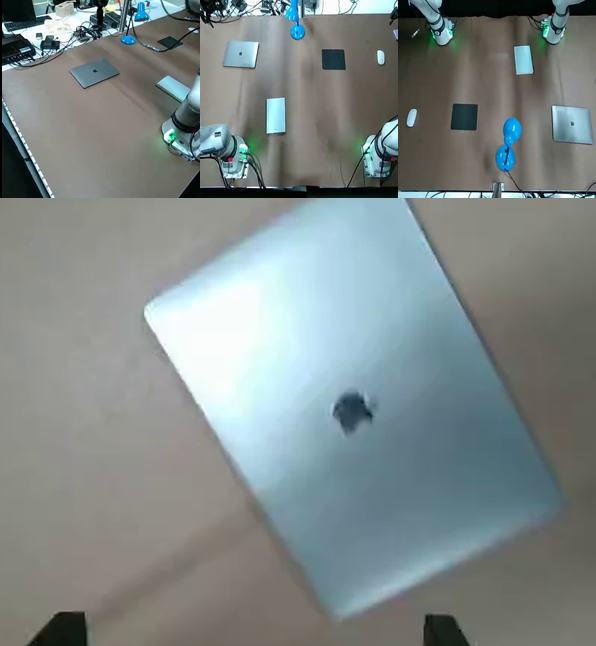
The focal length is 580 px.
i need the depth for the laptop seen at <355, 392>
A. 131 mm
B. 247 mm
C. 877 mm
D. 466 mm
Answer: D. 466 mm
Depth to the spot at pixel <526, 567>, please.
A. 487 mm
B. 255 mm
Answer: A. 487 mm
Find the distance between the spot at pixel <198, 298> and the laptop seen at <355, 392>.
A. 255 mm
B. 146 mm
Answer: B. 146 mm
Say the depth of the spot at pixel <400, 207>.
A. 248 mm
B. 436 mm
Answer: B. 436 mm
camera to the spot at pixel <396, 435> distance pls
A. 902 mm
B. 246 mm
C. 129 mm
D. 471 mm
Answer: D. 471 mm
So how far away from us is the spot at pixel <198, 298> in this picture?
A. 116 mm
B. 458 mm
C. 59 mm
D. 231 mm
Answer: B. 458 mm
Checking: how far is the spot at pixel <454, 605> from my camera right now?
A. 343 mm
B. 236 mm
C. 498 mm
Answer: C. 498 mm
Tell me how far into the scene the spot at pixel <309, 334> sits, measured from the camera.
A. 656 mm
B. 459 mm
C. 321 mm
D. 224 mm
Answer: B. 459 mm
